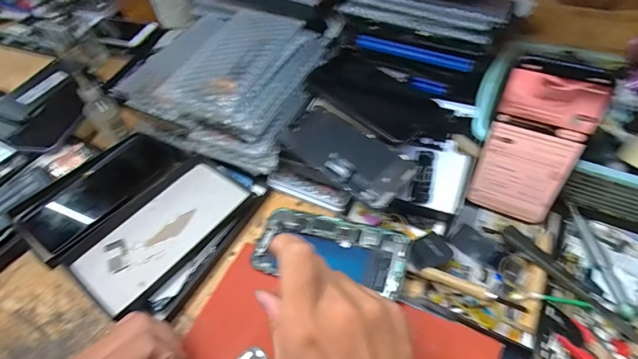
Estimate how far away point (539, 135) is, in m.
0.34
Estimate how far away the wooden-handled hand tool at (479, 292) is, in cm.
30.6
